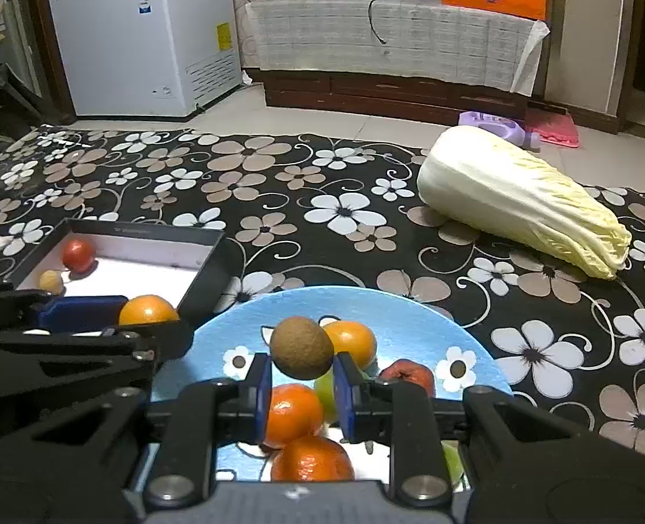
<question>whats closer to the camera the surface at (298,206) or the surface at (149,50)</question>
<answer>The surface at (298,206).</answer>
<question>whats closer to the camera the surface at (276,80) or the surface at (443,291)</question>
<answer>The surface at (443,291).</answer>
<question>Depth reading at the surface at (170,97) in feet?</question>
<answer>Around 5.9 feet.</answer>
